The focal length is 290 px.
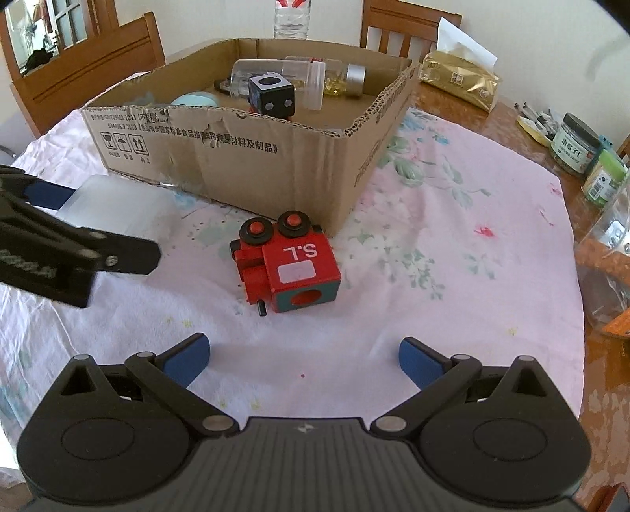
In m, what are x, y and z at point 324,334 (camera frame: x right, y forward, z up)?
(0.010, 0.152, -0.034)

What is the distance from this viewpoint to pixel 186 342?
11.3 centimetres

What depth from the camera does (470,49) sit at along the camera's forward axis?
288 mm

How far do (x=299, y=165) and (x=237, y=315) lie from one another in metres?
0.087

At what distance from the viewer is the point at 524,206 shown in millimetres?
219

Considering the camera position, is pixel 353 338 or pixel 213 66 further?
pixel 213 66

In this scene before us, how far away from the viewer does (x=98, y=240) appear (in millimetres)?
94

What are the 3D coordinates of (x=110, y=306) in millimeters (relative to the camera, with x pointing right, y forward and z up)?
(-124, 157, -23)

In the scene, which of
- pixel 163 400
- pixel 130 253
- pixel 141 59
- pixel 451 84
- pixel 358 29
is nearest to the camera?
pixel 163 400

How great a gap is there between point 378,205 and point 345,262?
5.8cm

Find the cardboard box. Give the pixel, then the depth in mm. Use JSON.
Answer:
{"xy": [244, 161], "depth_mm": 156}

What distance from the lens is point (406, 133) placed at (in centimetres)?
27.2

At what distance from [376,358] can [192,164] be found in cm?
16.4

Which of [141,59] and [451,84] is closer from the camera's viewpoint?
[451,84]

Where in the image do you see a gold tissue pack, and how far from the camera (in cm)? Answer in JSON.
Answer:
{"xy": [460, 80], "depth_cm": 33.9}

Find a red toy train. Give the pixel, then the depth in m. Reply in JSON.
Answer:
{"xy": [287, 264], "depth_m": 0.145}

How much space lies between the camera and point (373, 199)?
8.26 inches

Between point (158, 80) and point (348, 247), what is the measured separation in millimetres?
273

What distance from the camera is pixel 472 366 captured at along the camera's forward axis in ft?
0.260

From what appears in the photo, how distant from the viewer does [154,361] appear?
8.9 cm
